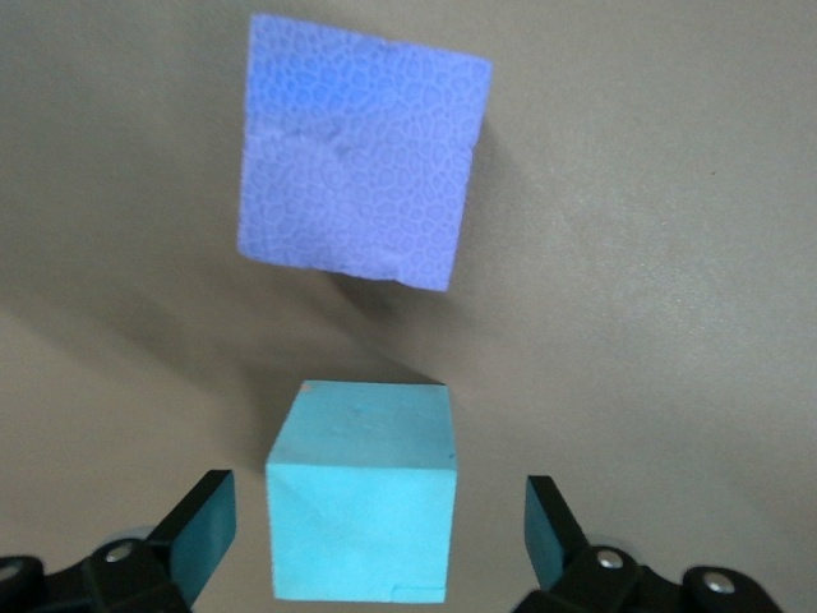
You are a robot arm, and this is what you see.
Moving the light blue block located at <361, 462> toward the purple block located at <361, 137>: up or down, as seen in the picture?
Up
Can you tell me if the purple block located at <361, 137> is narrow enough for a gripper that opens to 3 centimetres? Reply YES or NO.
NO
